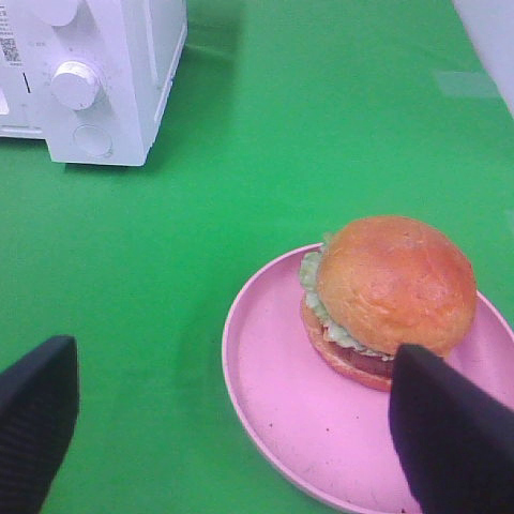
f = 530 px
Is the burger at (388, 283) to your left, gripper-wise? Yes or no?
no
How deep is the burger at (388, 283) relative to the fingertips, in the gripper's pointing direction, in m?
0.203 m or so.
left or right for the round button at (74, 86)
Left, I think.
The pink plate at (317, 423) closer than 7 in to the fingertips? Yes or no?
no
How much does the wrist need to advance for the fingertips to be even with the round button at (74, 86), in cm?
Around 35.7 cm forward.
